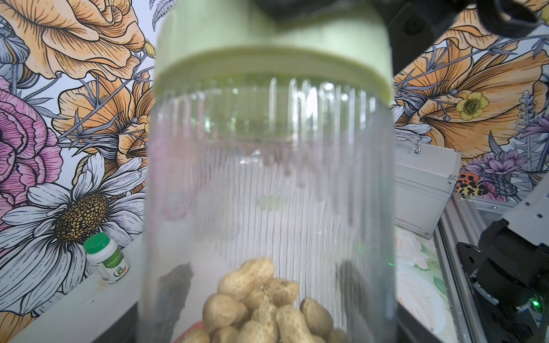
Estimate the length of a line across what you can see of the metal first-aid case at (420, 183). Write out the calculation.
Real span ≈ 21.1 cm
Edge pixels: (410, 229), (429, 145)
Apparent span = sqrt((429 - 410)^2 + (229 - 145)^2) = 86 px
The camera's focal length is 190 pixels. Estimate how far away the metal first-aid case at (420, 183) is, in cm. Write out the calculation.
Distance from the camera = focal length * real span / apparent span = 190 * 21.1 / 86 = 46.6 cm
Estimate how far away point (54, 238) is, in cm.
39.1
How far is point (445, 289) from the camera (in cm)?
37.4
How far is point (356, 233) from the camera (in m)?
0.070
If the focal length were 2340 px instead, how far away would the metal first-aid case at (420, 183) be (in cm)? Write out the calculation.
Distance from the camera = focal length * real span / apparent span = 2340 * 21.1 / 86 = 574.1 cm
